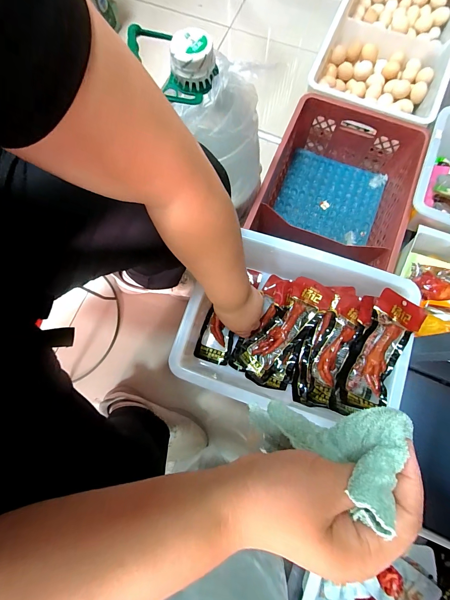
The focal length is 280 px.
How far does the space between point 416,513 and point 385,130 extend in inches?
32.85

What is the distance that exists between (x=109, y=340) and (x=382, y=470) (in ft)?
2.478

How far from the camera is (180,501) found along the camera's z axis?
18.8 centimetres

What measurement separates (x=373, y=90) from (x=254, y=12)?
1.998 ft

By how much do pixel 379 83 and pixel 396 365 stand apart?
87.0 centimetres

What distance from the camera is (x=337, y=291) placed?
0.518 meters

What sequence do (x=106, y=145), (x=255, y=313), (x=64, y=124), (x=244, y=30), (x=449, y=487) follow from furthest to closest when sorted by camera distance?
(x=244, y=30) → (x=449, y=487) → (x=255, y=313) → (x=106, y=145) → (x=64, y=124)

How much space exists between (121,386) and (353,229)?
77.2 cm

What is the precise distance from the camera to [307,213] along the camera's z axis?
0.820 m

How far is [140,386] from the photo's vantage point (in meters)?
0.733

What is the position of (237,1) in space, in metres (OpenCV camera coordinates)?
(0.049, -1.146, 1.073)

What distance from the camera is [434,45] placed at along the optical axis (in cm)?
79.3

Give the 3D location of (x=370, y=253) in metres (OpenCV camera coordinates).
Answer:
(0.329, -0.105, 0.632)

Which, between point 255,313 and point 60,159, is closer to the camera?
point 60,159

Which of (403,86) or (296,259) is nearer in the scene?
(296,259)

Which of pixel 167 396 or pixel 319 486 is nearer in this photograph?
pixel 319 486

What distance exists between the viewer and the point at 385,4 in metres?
0.958

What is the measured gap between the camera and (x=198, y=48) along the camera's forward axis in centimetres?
37.7

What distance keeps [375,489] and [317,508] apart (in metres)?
0.034

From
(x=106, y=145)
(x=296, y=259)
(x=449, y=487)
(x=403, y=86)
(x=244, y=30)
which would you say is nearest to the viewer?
(x=106, y=145)

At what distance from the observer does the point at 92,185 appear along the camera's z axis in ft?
0.704

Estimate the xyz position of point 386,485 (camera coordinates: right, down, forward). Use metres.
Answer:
(0.094, 0.107, 0.162)

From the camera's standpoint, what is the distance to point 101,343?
2.577 ft
